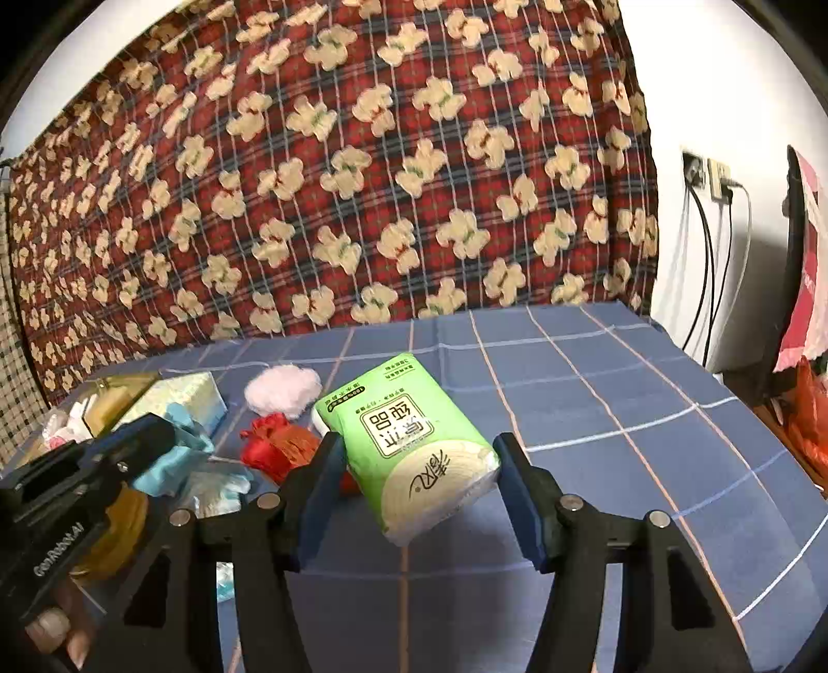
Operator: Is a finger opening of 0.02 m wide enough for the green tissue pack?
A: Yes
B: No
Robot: B
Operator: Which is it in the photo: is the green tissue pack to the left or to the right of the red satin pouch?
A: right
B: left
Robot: A
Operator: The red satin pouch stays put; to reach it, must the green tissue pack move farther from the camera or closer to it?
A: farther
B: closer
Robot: A
